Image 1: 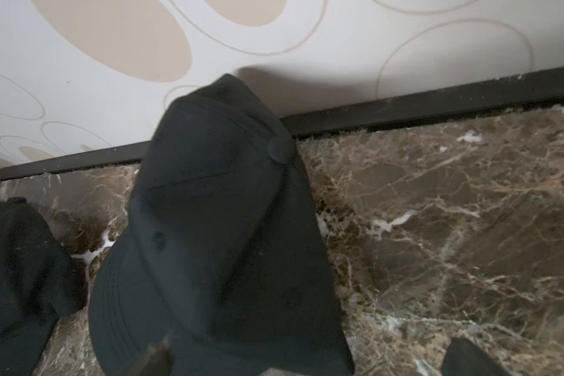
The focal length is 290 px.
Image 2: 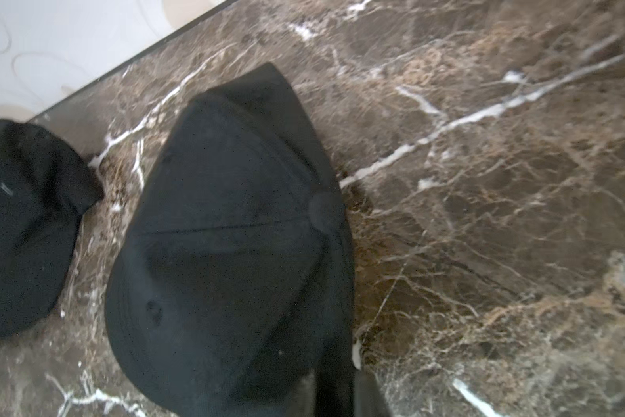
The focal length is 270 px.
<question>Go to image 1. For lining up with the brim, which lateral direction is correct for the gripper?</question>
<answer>Left.</answer>
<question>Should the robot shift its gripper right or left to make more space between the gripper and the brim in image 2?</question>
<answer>Right.</answer>
